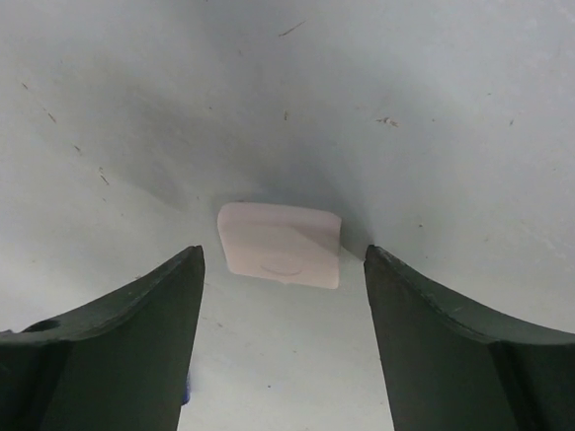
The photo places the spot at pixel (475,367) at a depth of 66 millimetres.
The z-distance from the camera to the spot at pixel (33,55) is 144 millimetres.
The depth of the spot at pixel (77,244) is 195 millimetres.
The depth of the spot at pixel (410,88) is 116 millimetres.
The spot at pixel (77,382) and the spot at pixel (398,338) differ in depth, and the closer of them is the spot at pixel (77,382).
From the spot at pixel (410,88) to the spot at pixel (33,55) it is 138 millimetres.
